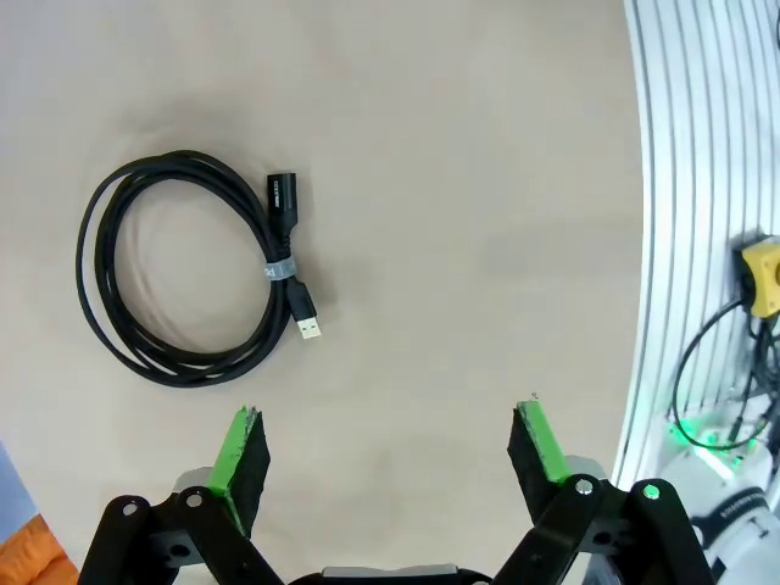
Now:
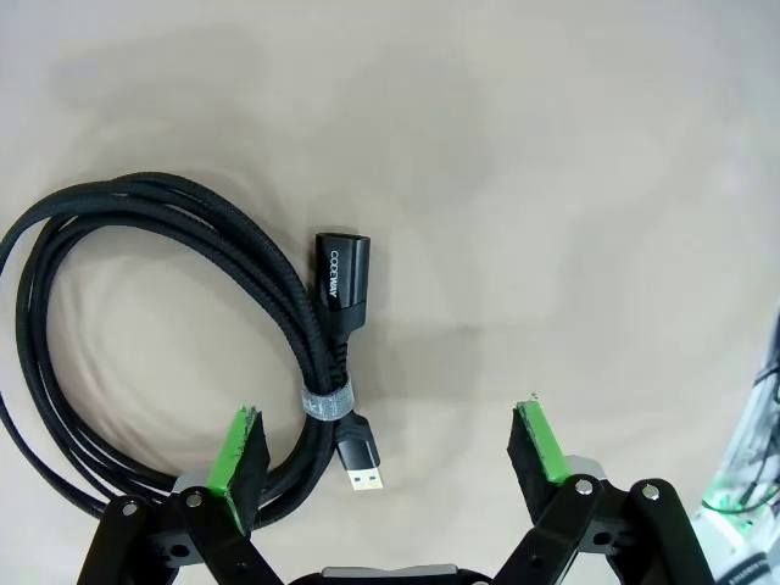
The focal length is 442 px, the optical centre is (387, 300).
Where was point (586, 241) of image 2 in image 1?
[435, 162]
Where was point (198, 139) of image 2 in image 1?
[202, 132]
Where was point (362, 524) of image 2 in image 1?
[320, 384]
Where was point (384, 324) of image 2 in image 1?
[313, 228]
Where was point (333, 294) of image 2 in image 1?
[277, 205]
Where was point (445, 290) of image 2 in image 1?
[346, 201]
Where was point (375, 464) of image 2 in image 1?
[314, 314]
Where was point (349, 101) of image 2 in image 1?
[279, 102]
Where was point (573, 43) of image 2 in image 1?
[407, 43]
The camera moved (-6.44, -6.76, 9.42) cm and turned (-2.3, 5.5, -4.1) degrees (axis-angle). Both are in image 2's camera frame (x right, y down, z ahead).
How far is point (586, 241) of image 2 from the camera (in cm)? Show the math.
Match in image 1: (435, 162)
Lens distortion: too large to triangulate
Estimated depth ≈ 15.4 cm
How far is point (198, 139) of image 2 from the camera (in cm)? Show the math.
Match in image 1: (202, 132)
Lens distortion: too large to triangulate
Estimated depth ≈ 13.1 cm
